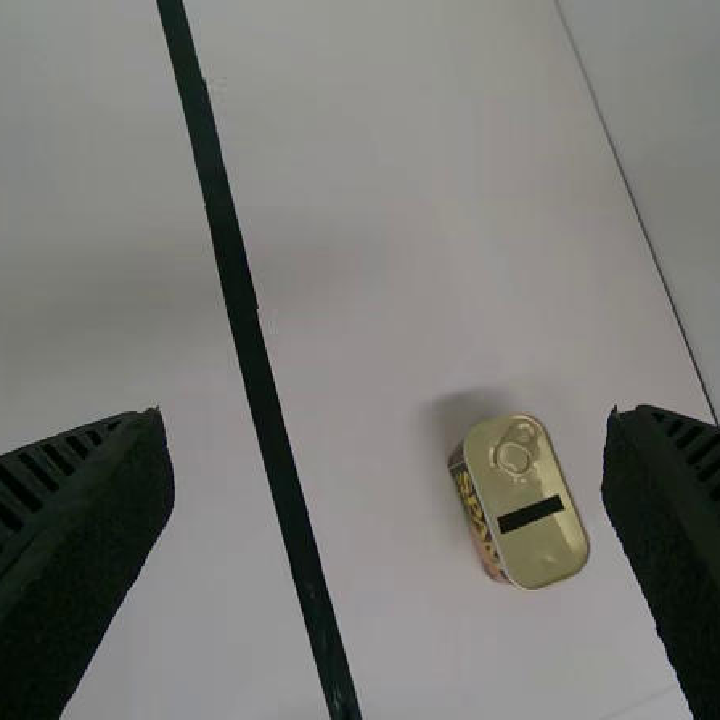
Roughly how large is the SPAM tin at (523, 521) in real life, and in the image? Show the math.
Physical size ≈ 9.9 cm
Edge pixels: (485, 421), (547, 583)
Apparent size = √((547 − 485)² + (583 − 421)²) = 173 px
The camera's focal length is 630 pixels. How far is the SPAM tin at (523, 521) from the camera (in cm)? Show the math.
Depth = focal length × physical size ÷ apparent size = 630 × 9.9 ÷ 173 = 36.1 cm
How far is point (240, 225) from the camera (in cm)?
42.6
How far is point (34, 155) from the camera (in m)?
0.410
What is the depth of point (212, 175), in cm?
43.1
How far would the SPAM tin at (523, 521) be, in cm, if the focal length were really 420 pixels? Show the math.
Depth = focal length × physical size ÷ apparent size = 420 × 9.9 ÷ 173 = 24.0 cm
